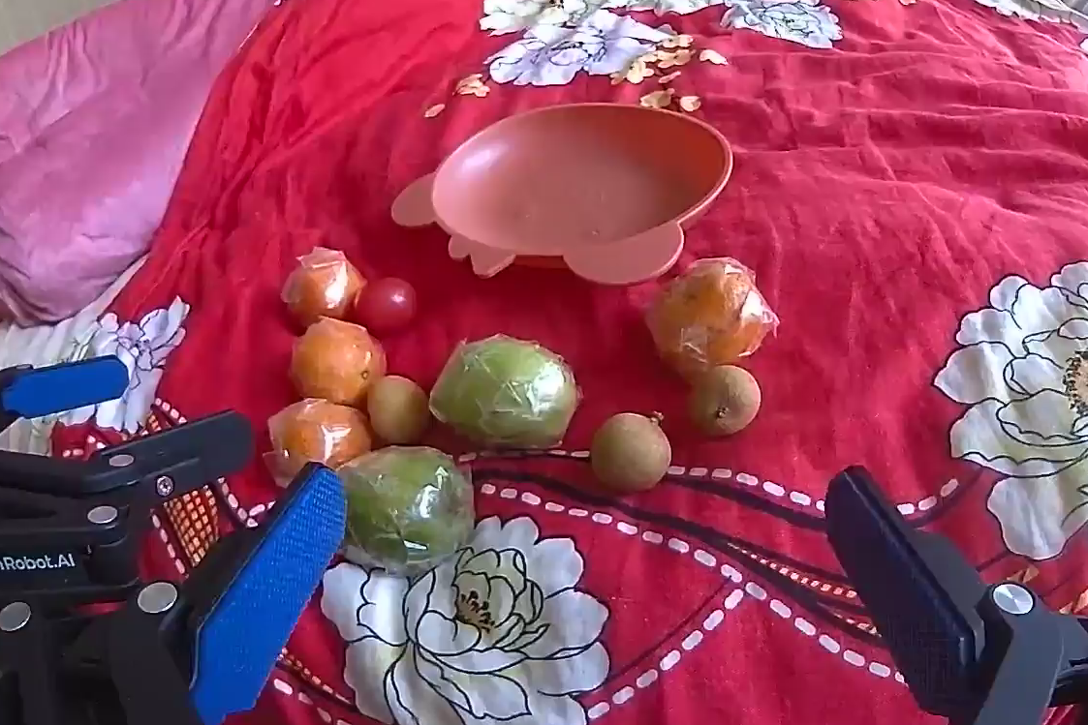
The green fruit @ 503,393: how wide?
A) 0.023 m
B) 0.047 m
B
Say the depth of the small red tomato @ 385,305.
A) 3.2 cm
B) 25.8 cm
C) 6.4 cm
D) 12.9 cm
B
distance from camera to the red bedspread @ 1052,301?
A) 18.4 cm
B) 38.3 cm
A
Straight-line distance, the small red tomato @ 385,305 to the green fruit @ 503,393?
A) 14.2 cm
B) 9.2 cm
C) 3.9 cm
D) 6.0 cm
B
